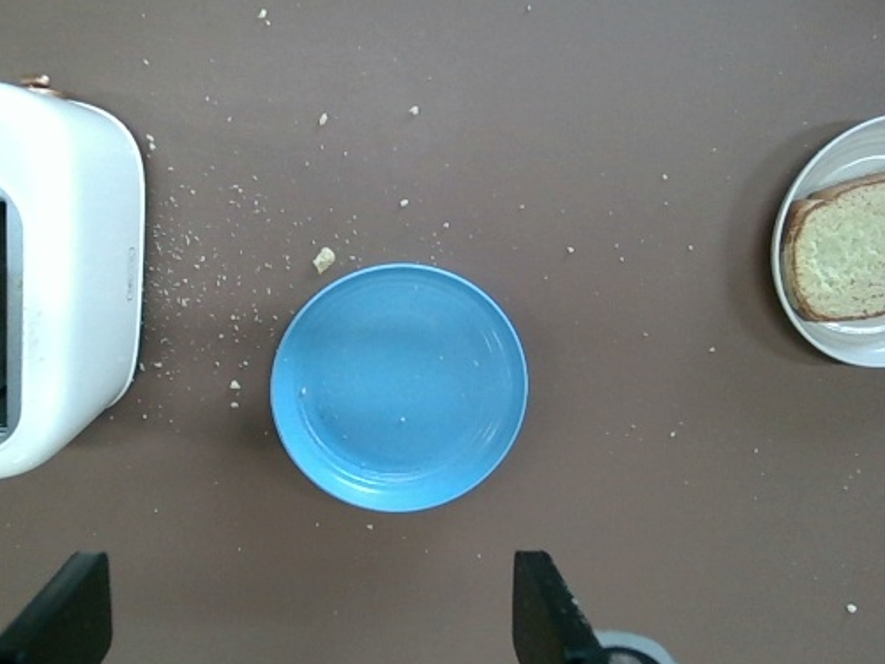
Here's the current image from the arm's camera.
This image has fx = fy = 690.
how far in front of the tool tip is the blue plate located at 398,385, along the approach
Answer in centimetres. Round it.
38 centimetres ahead.
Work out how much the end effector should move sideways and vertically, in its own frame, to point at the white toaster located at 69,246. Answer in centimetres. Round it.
You'd move 15 centimetres left and 8 centimetres up.
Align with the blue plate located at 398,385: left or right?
My answer: right.
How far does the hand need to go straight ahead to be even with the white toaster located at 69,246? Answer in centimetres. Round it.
About 21 centimetres along the axis.
